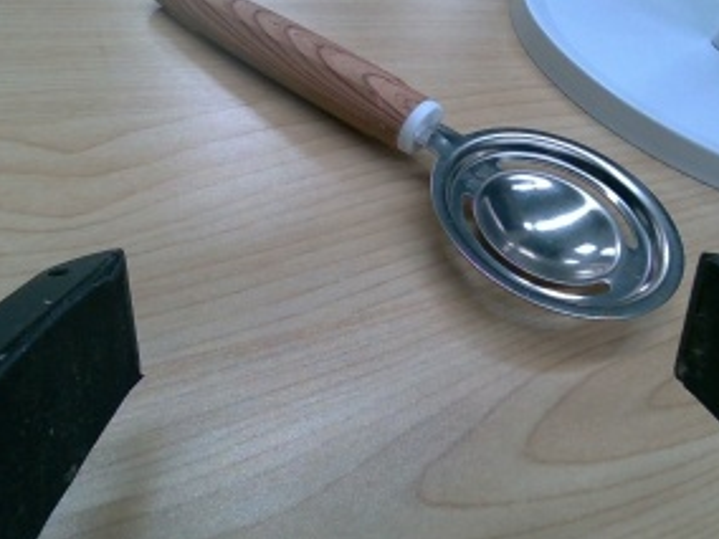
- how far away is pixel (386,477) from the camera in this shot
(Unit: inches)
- 4.4 inches from the camera.
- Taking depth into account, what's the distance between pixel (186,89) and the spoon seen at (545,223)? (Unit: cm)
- They're about 12.0 centimetres apart.
